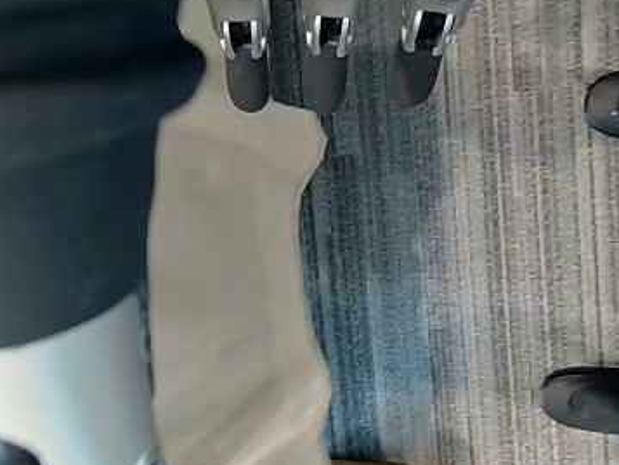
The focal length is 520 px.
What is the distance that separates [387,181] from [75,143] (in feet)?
1.989

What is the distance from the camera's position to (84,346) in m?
0.067

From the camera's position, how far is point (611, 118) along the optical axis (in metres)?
0.532

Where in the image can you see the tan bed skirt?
(219, 316)

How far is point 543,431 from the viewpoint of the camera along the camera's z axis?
62.4cm

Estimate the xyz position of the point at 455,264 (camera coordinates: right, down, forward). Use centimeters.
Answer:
(17.4, 3.8, 63.3)

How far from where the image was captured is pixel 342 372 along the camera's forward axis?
2.317 feet

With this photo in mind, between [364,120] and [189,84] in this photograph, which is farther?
[364,120]

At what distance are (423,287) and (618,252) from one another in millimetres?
209

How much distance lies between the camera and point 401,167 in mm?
637

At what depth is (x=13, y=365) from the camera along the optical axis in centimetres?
6.2

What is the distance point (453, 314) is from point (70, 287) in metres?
0.622

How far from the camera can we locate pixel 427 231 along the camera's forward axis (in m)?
0.639

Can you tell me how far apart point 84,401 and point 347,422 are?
2.273 feet

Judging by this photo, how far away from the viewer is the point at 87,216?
6.1cm

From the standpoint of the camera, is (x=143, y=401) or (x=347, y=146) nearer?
(x=143, y=401)

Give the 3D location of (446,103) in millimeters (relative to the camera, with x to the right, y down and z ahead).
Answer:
(157, -149, 607)

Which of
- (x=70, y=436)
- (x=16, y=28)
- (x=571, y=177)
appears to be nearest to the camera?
(x=16, y=28)
